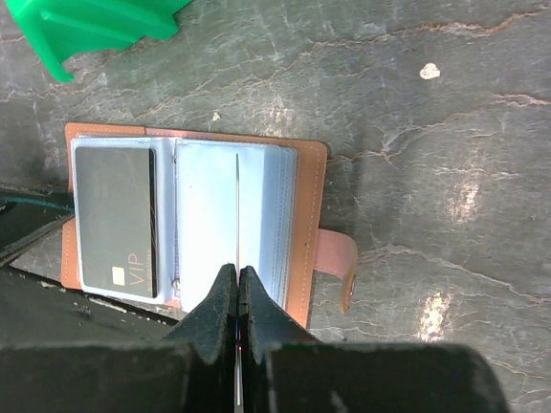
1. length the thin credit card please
Somewhere around 3.4 inches.
